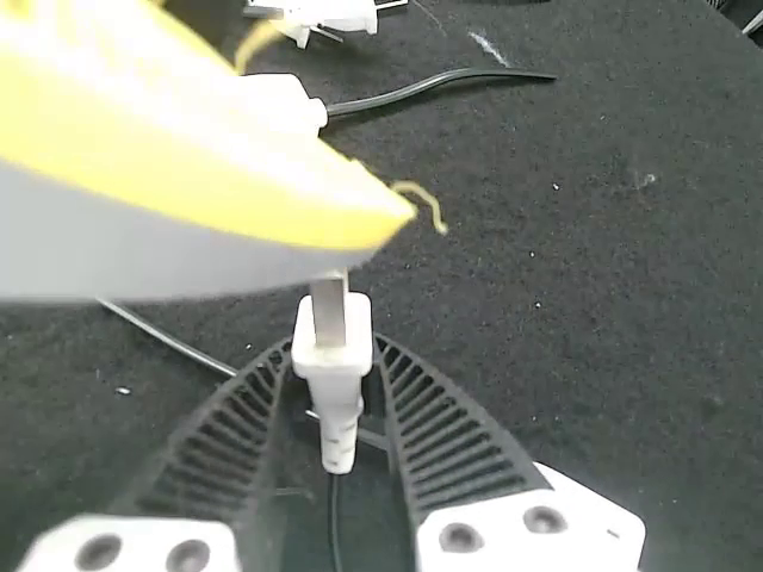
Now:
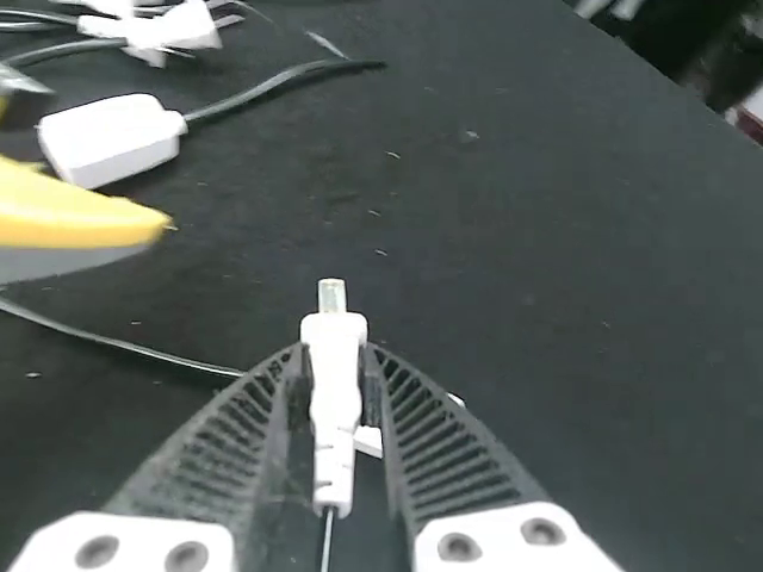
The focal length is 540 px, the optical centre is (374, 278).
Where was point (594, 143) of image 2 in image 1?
out of view
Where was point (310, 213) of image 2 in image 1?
[458, 242]
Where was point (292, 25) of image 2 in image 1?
[454, 23]
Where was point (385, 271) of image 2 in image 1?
[541, 326]
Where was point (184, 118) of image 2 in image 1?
[326, 109]
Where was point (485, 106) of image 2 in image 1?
[663, 145]
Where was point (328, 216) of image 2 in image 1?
[478, 248]
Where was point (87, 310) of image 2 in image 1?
[195, 321]
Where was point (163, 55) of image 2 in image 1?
[310, 34]
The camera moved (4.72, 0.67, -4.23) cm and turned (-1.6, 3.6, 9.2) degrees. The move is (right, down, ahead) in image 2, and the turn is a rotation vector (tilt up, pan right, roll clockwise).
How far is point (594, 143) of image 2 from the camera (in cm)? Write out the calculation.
Match in image 1: out of view, so can't triangulate
Estimated depth ≈ 32.1 cm
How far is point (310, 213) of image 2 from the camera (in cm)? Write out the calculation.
Match in image 1: (458, 242)
Lens distortion: small
Without the rotation = (458, 242) rotated by (1.6, -3.6, -9.2) degrees = (416, 217)
Shift in x = 416 - 310 = 106 px
Pixels from centre = 416 - 374 = 42 px
Depth = (focal length * move right - pixels from centre * move ahead) / shift = (540 * 4.72 - 42 * (-4.23)) / 106 = (2548.8 - (-177.66)) / 106 = 2726.46 / 106 = 25.7 cm
